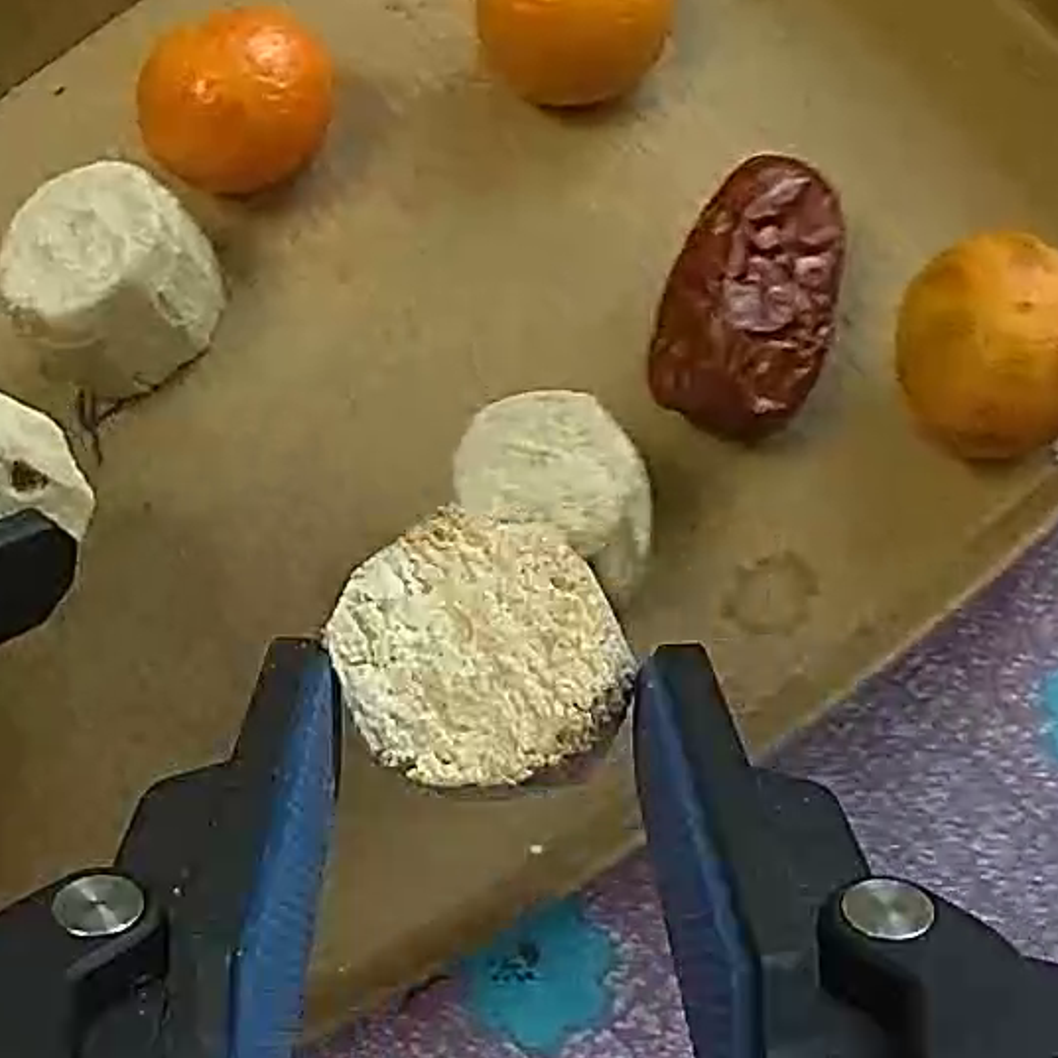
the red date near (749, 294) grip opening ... 3 cm
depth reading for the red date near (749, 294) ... 17 cm
